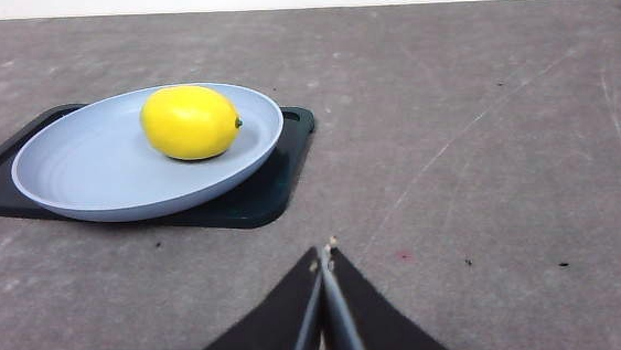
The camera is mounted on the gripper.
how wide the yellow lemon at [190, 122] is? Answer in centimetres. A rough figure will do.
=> 7 cm wide.
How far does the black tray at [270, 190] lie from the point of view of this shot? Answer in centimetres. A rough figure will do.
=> That's 36 cm.
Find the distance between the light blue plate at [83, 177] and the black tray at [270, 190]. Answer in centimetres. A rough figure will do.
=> They're about 15 cm apart.
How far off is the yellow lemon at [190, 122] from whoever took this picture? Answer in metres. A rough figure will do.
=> 0.36 m or so.
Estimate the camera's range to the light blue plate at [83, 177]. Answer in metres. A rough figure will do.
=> About 0.38 m.
